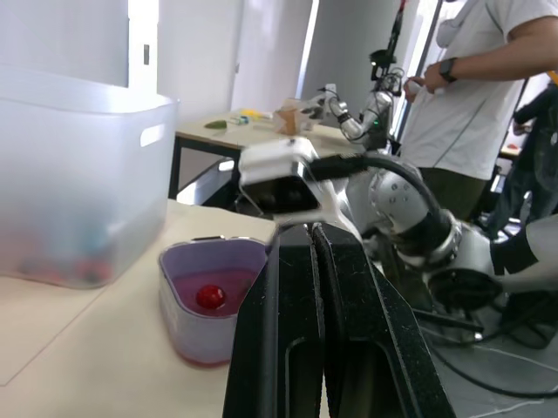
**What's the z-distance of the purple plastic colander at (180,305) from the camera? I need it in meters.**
About 0.320 meters.

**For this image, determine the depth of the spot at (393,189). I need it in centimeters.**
28.4 centimeters.

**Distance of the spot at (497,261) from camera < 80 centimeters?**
yes

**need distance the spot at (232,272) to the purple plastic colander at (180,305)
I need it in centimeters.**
I get 14.9 centimeters.

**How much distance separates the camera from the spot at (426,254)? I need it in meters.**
About 0.324 meters.

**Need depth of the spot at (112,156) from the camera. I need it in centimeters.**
I'd estimate 38.5 centimeters.

